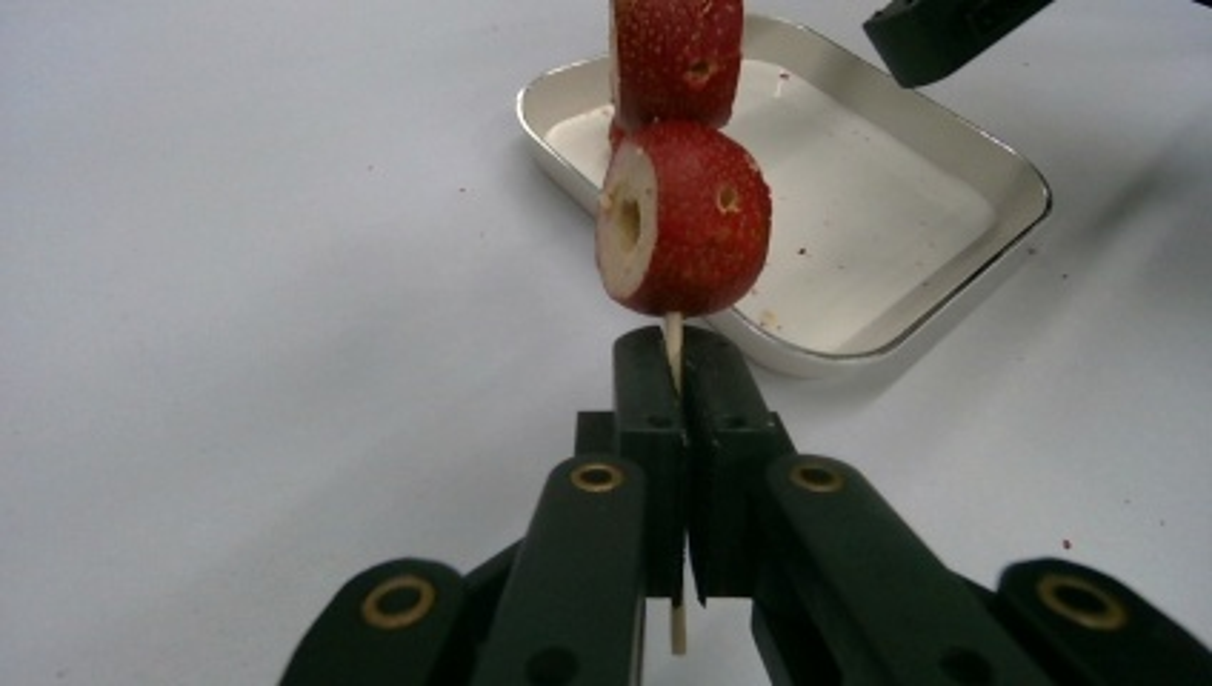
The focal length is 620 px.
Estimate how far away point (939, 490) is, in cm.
15.9
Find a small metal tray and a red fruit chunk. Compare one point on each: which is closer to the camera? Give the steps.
Small metal tray: pixel (910, 204), depth ≈ 22.8 cm
Red fruit chunk: pixel (684, 215), depth ≈ 8.2 cm
Comparison: 8.2 < 22.8
Answer: red fruit chunk
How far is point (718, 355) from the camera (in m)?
0.092
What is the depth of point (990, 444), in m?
0.170
